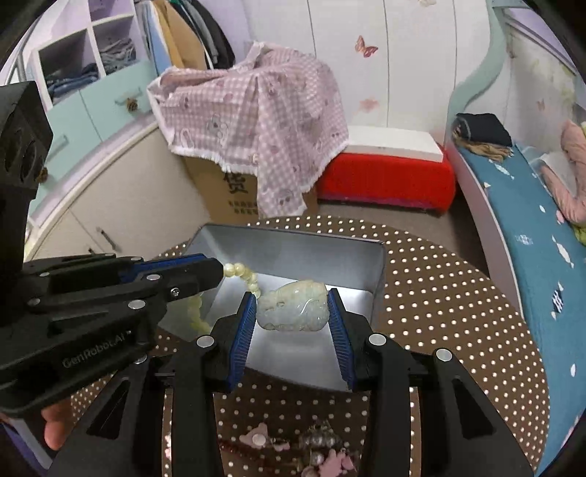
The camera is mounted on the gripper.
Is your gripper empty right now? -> No, I'm holding a pale, rounded object between my fingers.
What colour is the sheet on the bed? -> Teal blue
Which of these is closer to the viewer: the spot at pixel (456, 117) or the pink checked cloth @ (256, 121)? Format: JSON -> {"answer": "pink checked cloth @ (256, 121)"}
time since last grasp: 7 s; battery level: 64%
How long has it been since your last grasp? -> It has been 7 seconds since my last grasp.
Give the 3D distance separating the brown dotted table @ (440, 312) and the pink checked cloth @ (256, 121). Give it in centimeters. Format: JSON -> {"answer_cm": 63.1}
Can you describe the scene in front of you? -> I'm in a bedroom, holding a pale carved piece over a grey tray on a table with a brown dotted cover. Behind the table are a cardboard box draped with a pink checked cloth and a red item with a white top. There are shelves with clothes on the left and a bed on the right.
